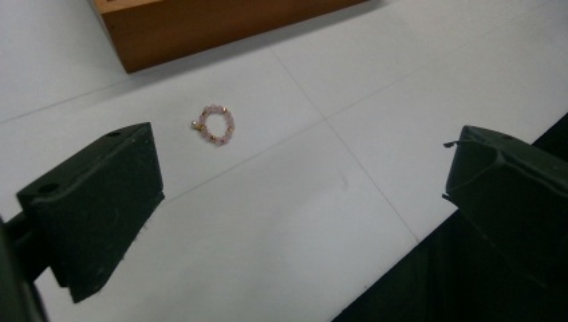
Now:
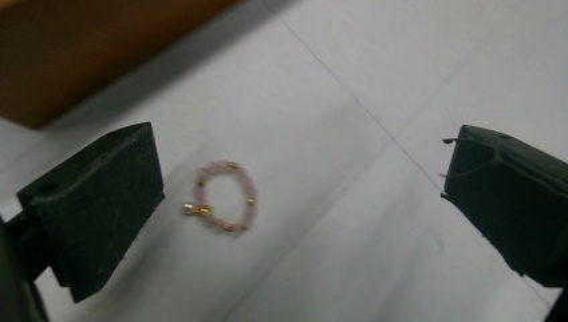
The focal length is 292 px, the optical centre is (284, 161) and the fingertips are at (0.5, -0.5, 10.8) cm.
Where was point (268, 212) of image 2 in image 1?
[238, 138]
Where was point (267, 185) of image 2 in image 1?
[241, 124]
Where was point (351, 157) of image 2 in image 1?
[296, 122]
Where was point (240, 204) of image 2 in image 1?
[224, 130]
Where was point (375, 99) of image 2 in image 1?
[318, 96]
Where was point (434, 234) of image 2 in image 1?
[341, 176]
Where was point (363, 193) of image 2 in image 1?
[299, 142]
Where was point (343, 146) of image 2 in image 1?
[292, 116]
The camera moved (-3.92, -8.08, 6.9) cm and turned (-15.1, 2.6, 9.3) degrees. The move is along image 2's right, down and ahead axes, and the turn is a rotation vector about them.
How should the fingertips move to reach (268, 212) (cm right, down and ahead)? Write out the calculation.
In image 1: (238, 138)
Lens distortion: small
Corrected for the turn = (238, 138) rotated by (15.1, -2.6, -9.3) degrees = (212, 66)
Shift in y = 66 - 212 = -146 px
Pixels from centre = 66 - 161 = -95 px
Depth = (focal length * move down - pixels from centre * move ahead) / shift = (292 * (-8.08) - (-95) * 6.9) / (-146) = (-2359.36 - (-655.5)) / (-146) = -1703.86 / (-146) = 11.7 cm
Right of the camera = (x - centre x) * depth / focal length = (268 - 284) * 11.7 / 292 = -0.6 cm
Down from the camera = (y - centre y) * depth / focal length = (212 - 161) * 11.7 / 292 = 2.0 cm
Offset = (right, down, depth) - fingertips = (-0.6, 2.0, 11.7) - (0.5, -0.5, 10.8) = (-1.1, 2.5, 0.9) cm
If I closed now, would that point be between the fingertips? no
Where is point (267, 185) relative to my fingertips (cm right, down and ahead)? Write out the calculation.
In image 1: (241, 124)
Lens distortion: small
Corrected for the turn = (241, 124) rotated by (15.1, -2.6, -9.3) degrees = (211, 50)
Shift in y = 50 - 185 = -135 px
Pixels from centre = 50 - 161 = -111 px
Depth = (focal length * move down - pixels from centre * move ahead) / shift = (292 * (-8.08) - (-111) * 6.9) / (-135) = (-2359.36 - (-765.9)) / (-135) = -1593.46 / (-135) = 11.8 cm
Right of the camera = (x - centre x) * depth / focal length = (267 - 284) * 11.8 / 292 = -0.7 cm
Down from the camera = (y - centre y) * depth / focal length = (185 - 161) * 11.8 / 292 = 1.0 cm
Offset = (right, down, depth) - fingertips = (-0.7, 1.0, 11.8) - (0.5, -0.5, 10.8) = (-1.2, 1.5, 1.0) cm
If I closed now, would that point be between the fingertips? maybe
